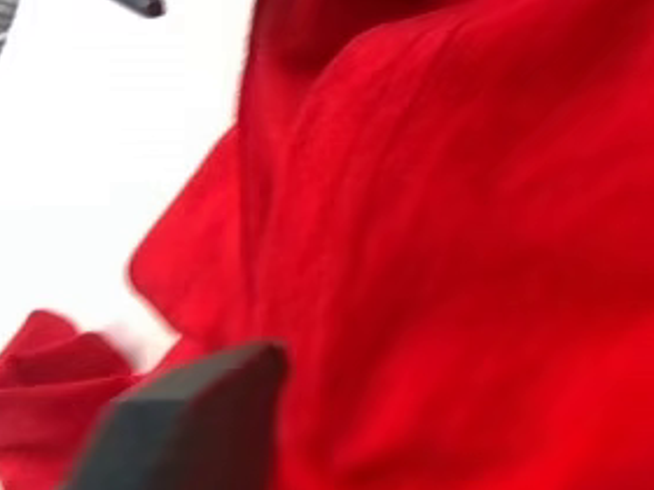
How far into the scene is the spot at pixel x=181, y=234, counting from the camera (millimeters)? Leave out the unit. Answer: 292
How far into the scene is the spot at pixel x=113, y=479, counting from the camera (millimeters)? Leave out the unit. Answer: 72
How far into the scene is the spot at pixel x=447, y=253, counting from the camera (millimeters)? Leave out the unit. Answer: 121
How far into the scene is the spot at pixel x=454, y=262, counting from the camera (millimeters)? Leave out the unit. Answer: 120
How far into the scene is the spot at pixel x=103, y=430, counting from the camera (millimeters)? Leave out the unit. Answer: 80
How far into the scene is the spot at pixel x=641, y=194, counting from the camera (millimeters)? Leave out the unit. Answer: 103
